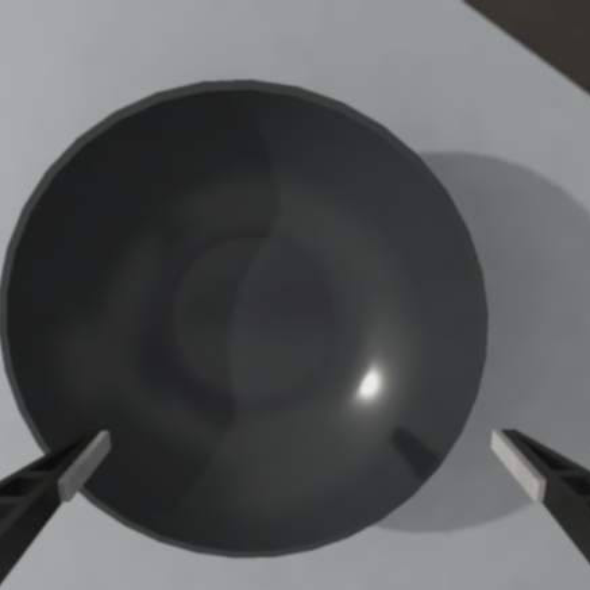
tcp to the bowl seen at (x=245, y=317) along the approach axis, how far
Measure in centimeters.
8.4cm.
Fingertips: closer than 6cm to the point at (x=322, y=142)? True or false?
False.
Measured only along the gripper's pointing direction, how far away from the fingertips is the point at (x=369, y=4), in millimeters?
92mm.
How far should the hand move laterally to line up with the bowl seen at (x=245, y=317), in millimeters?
Left 25mm.
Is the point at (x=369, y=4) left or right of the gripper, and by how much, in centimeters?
Right 2.8cm.
